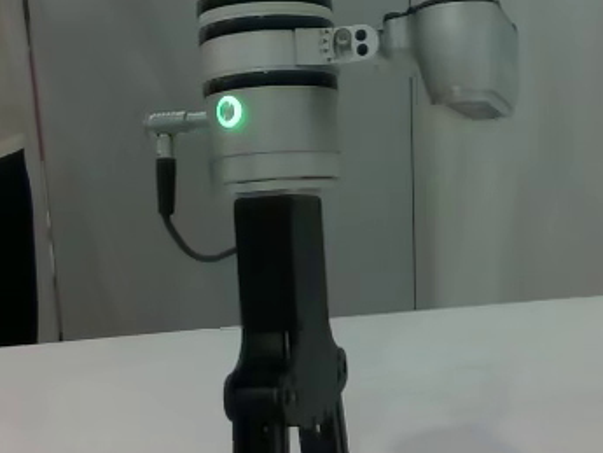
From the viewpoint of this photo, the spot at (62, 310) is 189.8 cm away.
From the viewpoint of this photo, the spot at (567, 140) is 120.7 cm away.
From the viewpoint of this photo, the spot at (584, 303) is 85.5 cm away.
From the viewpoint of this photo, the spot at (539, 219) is 130.8 cm away.
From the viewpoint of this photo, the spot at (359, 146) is 182.1 cm away.
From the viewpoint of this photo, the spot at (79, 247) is 186.0 cm away.
